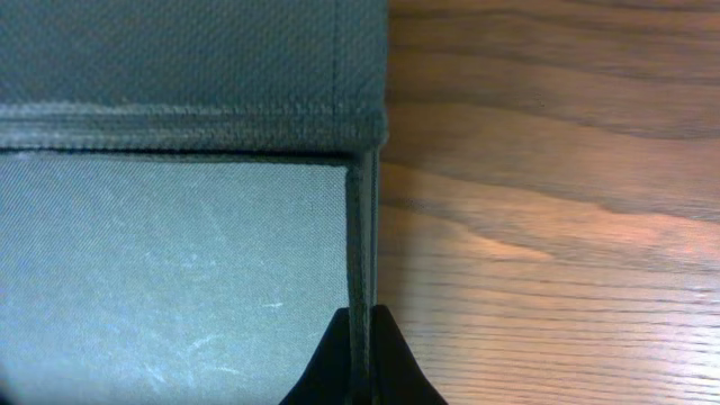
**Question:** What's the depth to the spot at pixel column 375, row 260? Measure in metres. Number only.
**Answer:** 0.135

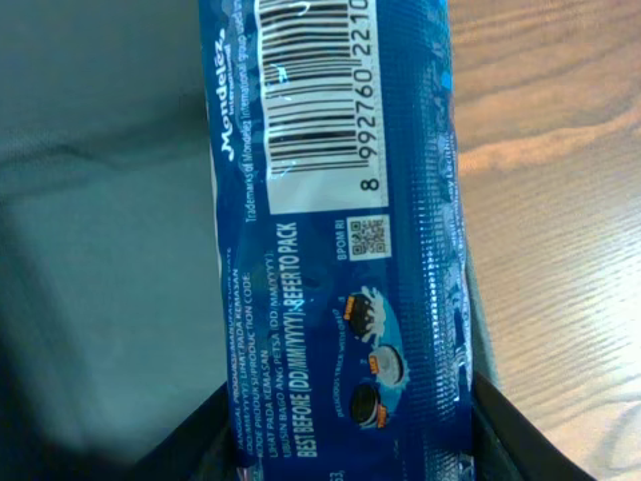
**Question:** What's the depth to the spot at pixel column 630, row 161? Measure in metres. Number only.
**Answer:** 0.259

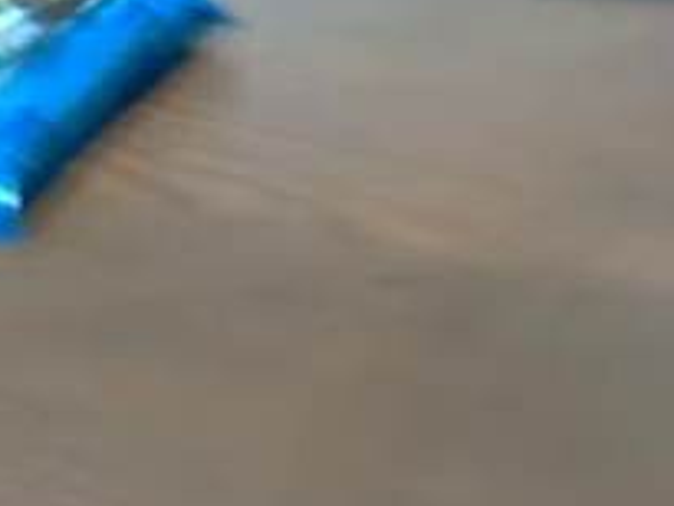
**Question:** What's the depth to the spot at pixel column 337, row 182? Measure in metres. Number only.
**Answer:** 0.432

